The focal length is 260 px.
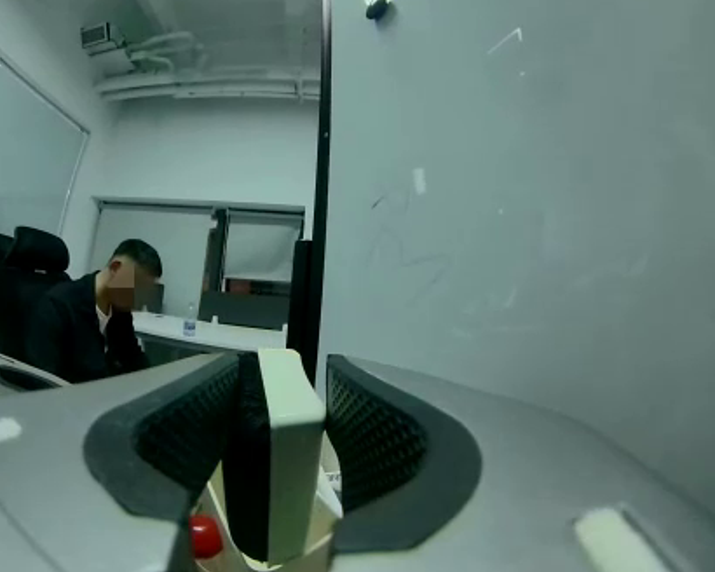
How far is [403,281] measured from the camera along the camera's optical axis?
178 mm

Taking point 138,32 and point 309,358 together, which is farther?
point 138,32

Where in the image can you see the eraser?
(290, 471)

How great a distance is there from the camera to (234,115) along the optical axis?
1.86 metres

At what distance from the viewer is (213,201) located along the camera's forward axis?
1856 millimetres

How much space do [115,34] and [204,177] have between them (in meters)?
1.61

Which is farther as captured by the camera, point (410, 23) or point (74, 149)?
point (74, 149)

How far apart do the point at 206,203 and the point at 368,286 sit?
7.203 feet

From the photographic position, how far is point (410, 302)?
17.4 cm

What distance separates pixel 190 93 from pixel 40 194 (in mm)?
1557

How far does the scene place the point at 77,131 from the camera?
1.18m

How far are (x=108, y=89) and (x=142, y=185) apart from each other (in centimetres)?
105.4

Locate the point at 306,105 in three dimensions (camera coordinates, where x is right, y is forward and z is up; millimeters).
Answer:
(-398, 2000, 1624)

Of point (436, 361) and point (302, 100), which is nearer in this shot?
point (436, 361)

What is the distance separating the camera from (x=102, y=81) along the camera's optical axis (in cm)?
120.3

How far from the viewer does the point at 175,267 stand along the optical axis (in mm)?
1898

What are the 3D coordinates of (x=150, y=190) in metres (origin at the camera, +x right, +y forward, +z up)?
(-1.772, 1.716, 0.782)

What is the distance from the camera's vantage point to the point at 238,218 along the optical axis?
6.806 ft
